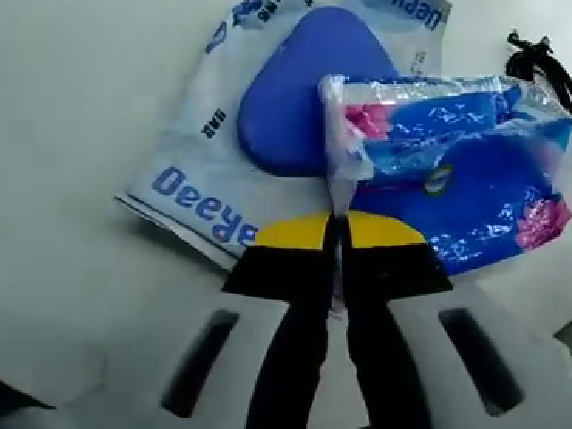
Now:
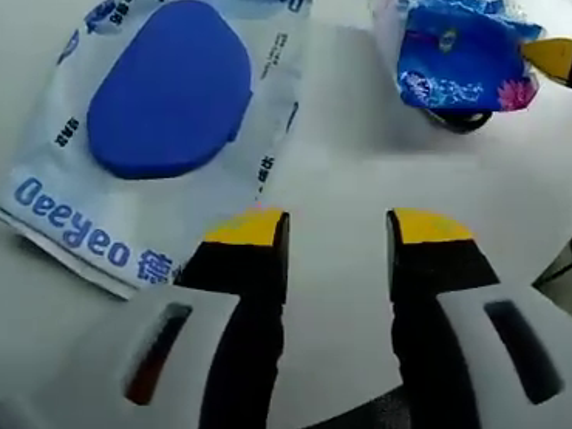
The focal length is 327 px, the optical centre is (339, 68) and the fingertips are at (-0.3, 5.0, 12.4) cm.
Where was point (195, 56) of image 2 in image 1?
[347, 63]
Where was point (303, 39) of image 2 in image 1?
[439, 57]
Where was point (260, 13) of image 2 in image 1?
[400, 27]
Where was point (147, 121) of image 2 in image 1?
[302, 121]
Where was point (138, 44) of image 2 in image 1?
[290, 44]
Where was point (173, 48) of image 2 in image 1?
[326, 53]
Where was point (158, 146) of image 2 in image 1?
[312, 146]
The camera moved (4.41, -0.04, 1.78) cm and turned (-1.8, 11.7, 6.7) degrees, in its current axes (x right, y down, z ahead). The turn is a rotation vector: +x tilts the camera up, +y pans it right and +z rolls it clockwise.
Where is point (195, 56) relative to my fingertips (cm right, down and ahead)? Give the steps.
In image 1: (347, 63)
Lens distortion: too large to triangulate
Estimated depth: about 16.6 cm
Right of the camera: about -7.9 cm
Down from the camera: about -0.7 cm
Offset = (right, down, depth) - fingertips = (-7.9, -0.7, 16.6) - (-0.3, 5.0, 12.4) = (-7.6, -5.7, 4.2) cm
Would the fingertips close on that exact spot? no
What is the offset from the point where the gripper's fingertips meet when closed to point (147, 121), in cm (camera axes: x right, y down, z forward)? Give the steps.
In image 1: (302, 121)
Lens distortion: too large to triangulate
Estimated depth: about 13.4 cm
Right of the camera: about -9.1 cm
Down from the camera: about 2.5 cm
Offset = (right, down, depth) - fingertips = (-9.1, 2.5, 13.4) - (-0.3, 5.0, 12.4) = (-8.8, -2.5, 1.0) cm
Would the fingertips close on that exact spot? no
